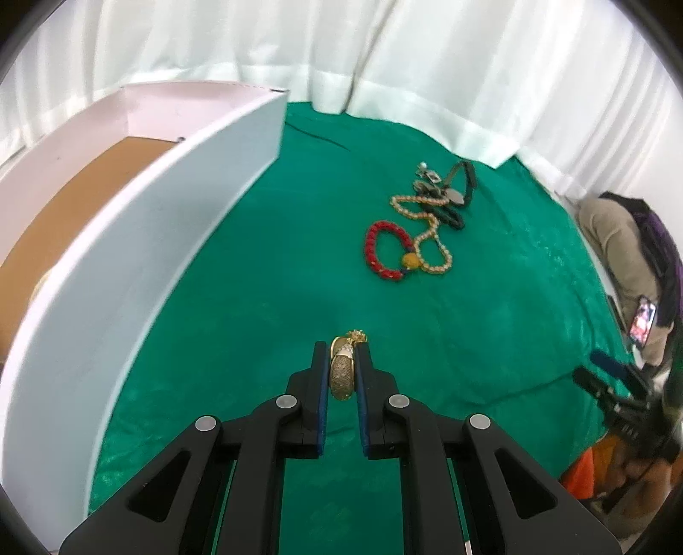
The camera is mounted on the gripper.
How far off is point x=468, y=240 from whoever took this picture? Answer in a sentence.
The depth of point x=468, y=240 is 30.2 centimetres.
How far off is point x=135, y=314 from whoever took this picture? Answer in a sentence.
The depth of point x=135, y=314 is 13.1 centimetres.
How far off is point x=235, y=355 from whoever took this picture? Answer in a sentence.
The depth of point x=235, y=355 is 16.0 centimetres.
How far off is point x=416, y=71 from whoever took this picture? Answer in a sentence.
The depth of point x=416, y=71 is 38.3 centimetres.
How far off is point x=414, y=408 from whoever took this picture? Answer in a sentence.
The depth of point x=414, y=408 is 7.1 centimetres.
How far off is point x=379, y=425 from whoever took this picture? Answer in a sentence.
The depth of point x=379, y=425 is 6.8 centimetres.
